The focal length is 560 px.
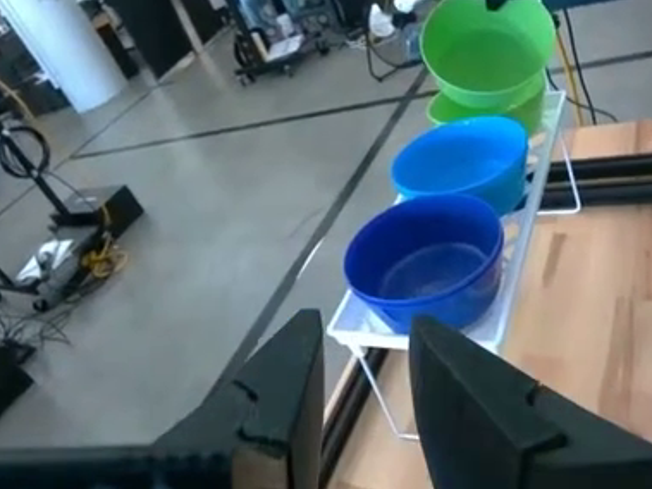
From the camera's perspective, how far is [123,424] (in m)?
2.03

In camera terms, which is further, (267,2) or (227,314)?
(267,2)

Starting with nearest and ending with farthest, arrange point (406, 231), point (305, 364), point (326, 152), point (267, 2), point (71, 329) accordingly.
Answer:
point (305, 364) < point (406, 231) < point (71, 329) < point (326, 152) < point (267, 2)

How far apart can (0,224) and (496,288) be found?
4510 millimetres

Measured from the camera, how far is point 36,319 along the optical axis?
2948 mm

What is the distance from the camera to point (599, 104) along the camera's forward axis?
2.46m

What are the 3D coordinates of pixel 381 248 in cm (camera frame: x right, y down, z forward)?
(4.4, 0.3, 45.3)

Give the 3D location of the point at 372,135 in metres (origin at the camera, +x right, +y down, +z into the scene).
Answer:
(0.254, -0.601, 3.067)

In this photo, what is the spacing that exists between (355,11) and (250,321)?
9.345 feet

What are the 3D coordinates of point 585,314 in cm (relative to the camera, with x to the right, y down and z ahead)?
(25.4, 6.8, 54.7)

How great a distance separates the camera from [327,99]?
3.76 metres

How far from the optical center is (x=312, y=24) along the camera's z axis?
4.55 meters

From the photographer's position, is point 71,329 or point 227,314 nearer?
point 227,314

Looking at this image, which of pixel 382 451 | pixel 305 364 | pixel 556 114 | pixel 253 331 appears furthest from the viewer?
pixel 253 331

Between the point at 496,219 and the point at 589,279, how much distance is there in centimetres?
24.2

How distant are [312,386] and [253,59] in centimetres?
487.1

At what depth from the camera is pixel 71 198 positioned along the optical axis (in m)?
3.60

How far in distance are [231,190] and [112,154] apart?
1932mm

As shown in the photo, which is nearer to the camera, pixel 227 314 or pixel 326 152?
pixel 227 314

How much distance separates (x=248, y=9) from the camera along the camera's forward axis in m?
4.51

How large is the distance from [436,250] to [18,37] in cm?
618.4

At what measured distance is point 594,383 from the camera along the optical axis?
487 millimetres

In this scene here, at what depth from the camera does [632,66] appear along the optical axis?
261.8 centimetres
